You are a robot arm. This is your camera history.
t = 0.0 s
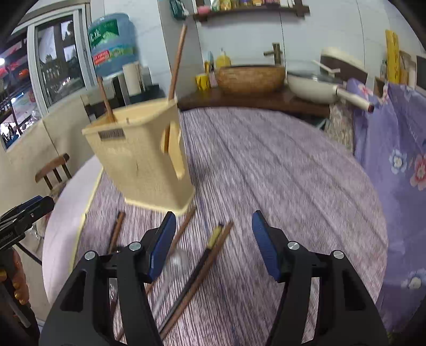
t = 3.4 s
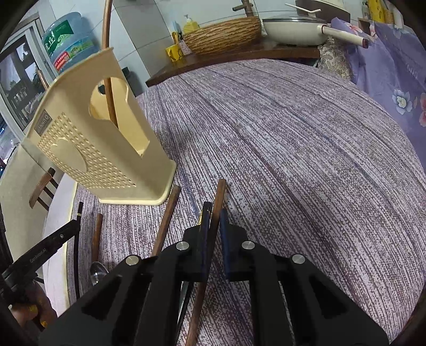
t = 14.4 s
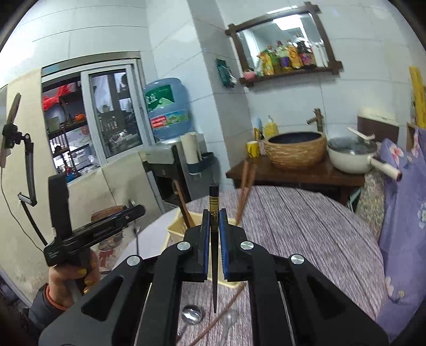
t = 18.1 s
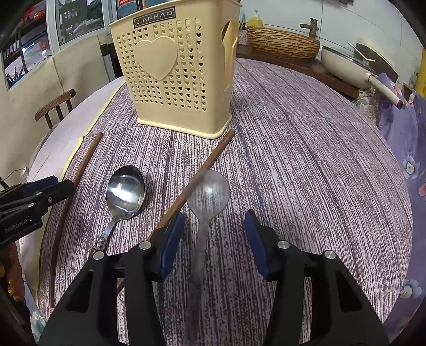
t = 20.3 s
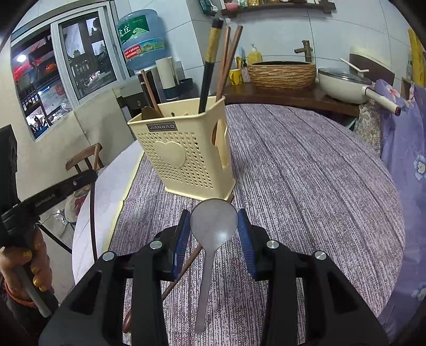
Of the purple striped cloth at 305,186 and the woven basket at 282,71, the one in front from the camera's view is the purple striped cloth.
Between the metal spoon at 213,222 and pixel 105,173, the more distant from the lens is pixel 105,173.
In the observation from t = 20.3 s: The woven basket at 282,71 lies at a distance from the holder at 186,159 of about 64.4 cm.
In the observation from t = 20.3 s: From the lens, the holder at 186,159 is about 22.3 cm away.
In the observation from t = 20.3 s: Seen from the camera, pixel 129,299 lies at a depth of 15.4 cm.
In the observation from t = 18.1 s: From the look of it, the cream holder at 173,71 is 13.6 cm from the camera.
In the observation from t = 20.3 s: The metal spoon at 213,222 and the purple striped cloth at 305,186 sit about 20.8 cm from each other.
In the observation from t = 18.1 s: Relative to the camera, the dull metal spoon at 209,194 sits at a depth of 12.9 cm.
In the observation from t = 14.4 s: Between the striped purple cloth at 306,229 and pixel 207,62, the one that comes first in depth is the striped purple cloth at 306,229.
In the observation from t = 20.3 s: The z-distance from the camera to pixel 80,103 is 67.9 cm.
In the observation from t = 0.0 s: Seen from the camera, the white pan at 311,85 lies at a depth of 50.0 cm.
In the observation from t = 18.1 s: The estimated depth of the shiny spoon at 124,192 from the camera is 11.9 cm.
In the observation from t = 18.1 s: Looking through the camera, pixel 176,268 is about 10.1 cm away.
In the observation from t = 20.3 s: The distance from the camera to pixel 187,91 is 81.6 cm.
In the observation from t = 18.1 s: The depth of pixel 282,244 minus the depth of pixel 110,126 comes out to -14.6 cm.
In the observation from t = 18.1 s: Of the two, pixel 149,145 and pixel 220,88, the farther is pixel 149,145.
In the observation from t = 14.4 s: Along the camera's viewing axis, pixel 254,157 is 113.3 cm out.
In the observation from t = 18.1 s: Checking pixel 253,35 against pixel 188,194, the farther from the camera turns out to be pixel 253,35.
